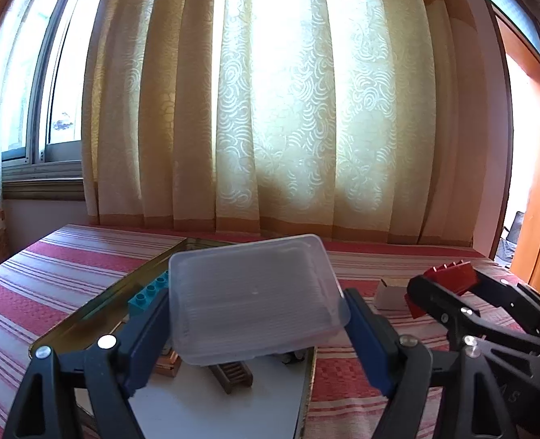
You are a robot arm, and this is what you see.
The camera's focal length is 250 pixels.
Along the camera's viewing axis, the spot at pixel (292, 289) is 0.110 m out.
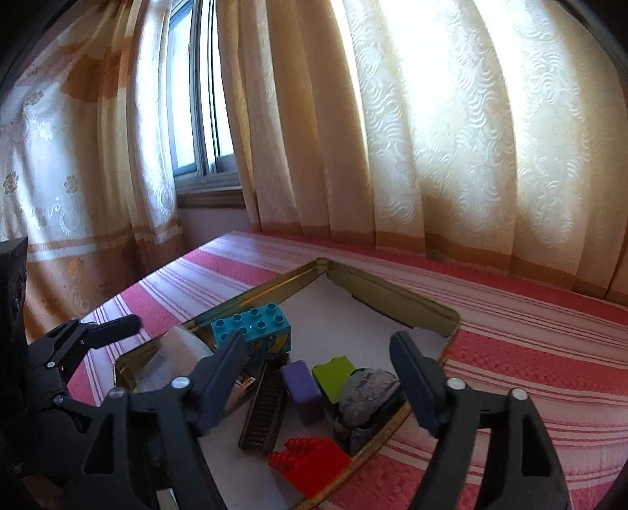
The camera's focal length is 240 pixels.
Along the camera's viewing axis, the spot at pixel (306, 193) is 0.456 m out.
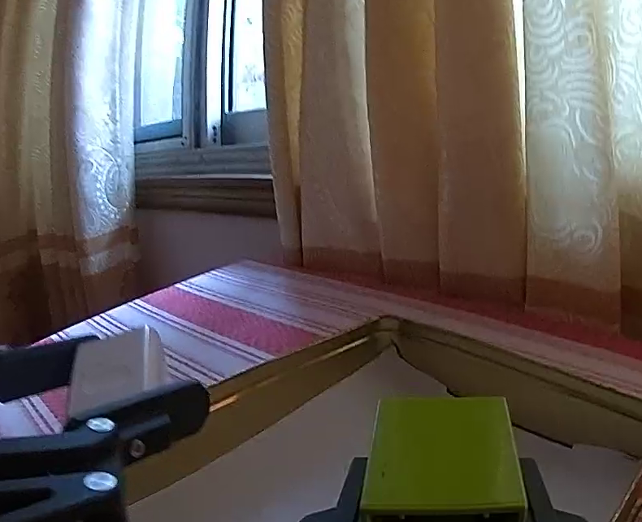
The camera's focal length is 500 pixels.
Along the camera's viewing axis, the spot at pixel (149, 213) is 0.944 m out.
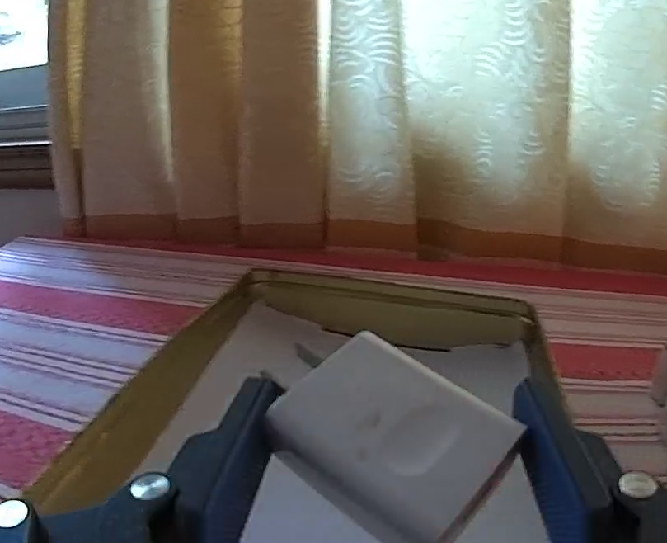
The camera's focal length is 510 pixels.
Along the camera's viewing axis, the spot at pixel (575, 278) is 0.500 m out.
